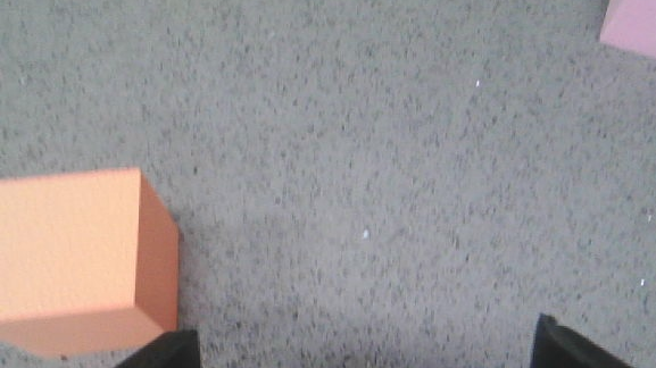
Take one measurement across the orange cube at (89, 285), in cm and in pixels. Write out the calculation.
Physical span ≈ 8.0 cm
Edge pixels: (89, 172), (89, 351)
Span in the image = 351 − 172 = 179 px
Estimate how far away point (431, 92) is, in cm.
33.0
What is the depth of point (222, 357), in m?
0.26
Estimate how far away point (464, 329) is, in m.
0.27
